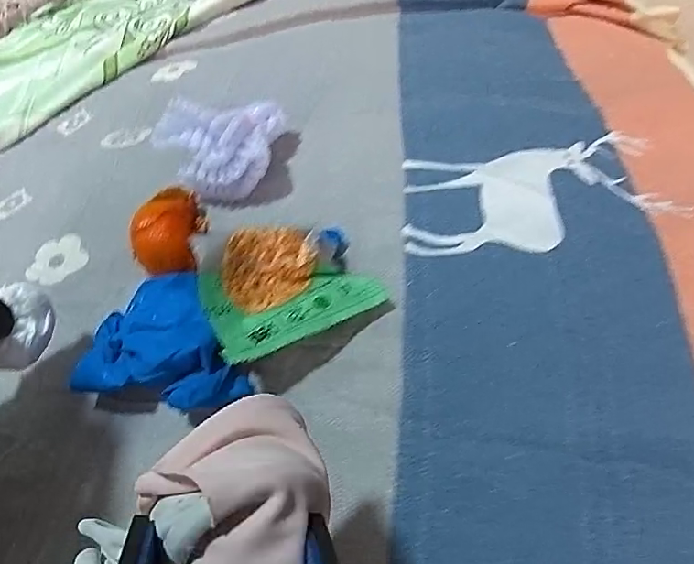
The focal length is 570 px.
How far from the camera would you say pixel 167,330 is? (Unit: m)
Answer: 0.240 m
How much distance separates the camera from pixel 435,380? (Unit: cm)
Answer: 22.2 cm
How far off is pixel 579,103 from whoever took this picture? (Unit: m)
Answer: 0.343 m
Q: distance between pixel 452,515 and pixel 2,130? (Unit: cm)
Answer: 56.0 cm
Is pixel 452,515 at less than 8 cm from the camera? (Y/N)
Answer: N
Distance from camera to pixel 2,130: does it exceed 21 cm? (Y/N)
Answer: Y
